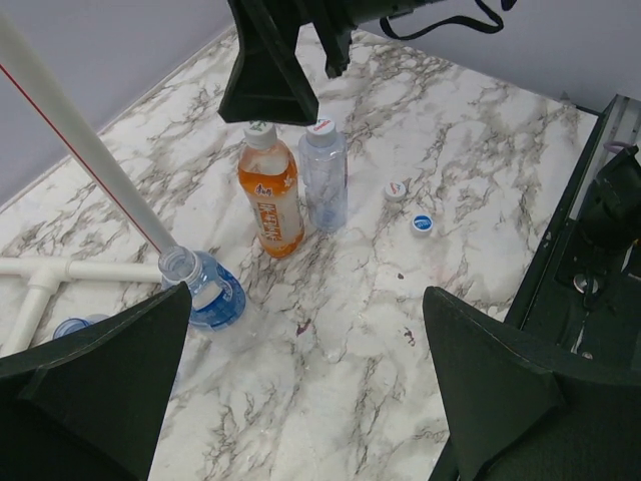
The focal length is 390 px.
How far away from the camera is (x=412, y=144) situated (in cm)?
65.1

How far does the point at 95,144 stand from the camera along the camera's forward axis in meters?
0.308

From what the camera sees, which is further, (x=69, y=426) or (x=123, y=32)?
(x=123, y=32)

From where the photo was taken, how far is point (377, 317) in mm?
505

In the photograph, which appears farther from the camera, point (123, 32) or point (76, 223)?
point (123, 32)

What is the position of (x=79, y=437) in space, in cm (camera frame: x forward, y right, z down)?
(8.2, -5.2, 4.1)

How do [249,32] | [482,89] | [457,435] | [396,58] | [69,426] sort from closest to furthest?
[69,426] < [457,435] < [249,32] < [482,89] < [396,58]

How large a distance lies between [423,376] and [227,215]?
0.352m

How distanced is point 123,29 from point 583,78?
803mm

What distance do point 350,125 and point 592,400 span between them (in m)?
0.660

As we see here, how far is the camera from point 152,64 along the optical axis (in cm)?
72.9

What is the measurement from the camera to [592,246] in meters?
0.538

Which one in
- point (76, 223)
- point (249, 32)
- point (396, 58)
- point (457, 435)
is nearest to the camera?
point (457, 435)

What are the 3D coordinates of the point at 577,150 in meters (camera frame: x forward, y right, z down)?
(0.637, 0.416, -0.155)

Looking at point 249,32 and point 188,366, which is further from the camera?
point 188,366

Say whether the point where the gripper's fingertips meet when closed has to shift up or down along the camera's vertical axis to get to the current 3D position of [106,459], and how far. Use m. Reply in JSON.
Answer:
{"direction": "down", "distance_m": 0.032}

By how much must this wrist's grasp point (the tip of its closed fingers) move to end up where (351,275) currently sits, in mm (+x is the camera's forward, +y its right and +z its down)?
(386, 44, 22)

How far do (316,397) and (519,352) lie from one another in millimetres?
407

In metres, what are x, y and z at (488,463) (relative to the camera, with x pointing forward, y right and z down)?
(0.093, 0.039, 0.052)

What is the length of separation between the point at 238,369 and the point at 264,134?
281 millimetres

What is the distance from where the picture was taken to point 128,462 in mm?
103

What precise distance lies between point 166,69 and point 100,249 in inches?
15.70

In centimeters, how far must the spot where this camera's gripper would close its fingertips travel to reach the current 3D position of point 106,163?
26.0

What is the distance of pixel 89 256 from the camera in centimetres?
56.0

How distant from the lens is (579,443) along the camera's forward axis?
2.41 inches

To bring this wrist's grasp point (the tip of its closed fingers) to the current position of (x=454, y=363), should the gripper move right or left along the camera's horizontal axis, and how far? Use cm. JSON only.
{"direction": "right", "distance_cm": 4.5}

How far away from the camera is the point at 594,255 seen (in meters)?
0.533
